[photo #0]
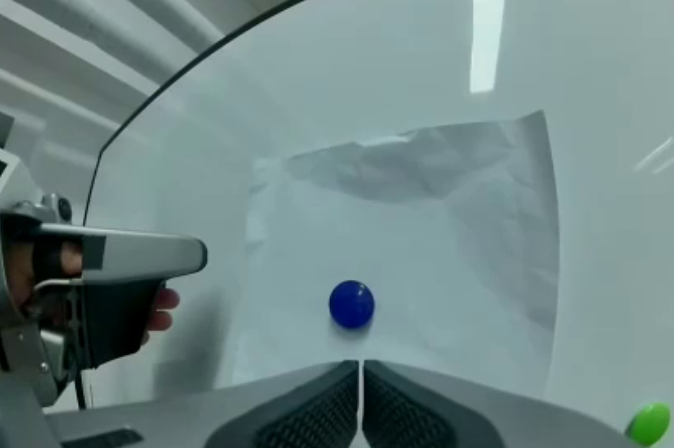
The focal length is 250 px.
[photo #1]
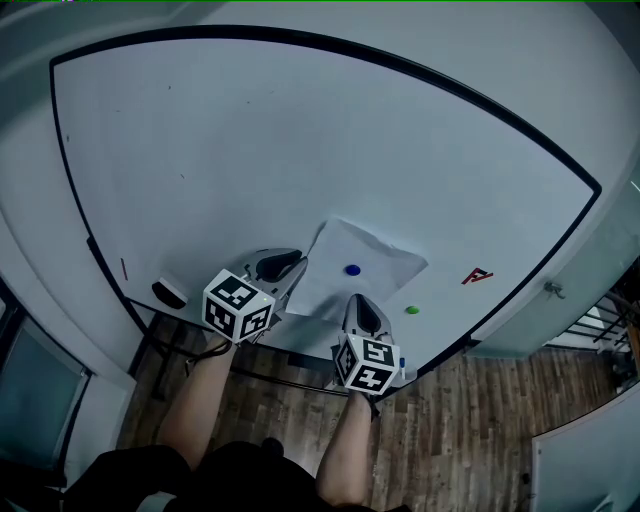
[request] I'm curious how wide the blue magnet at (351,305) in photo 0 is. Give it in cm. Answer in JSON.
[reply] {"answer_cm": 2.7}
